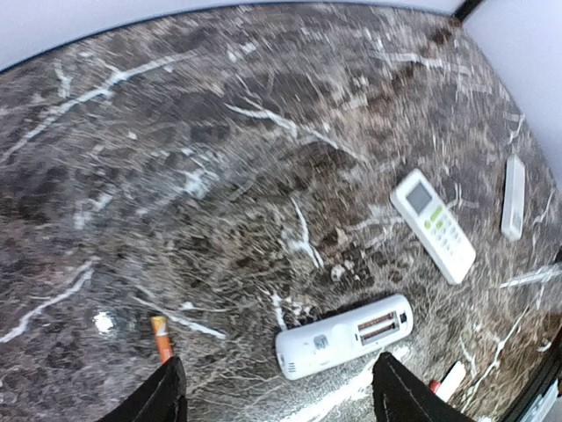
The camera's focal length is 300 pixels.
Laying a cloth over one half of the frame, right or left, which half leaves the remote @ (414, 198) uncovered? left
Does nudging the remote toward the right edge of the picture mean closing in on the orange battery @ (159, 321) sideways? no
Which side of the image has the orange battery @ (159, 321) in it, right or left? left
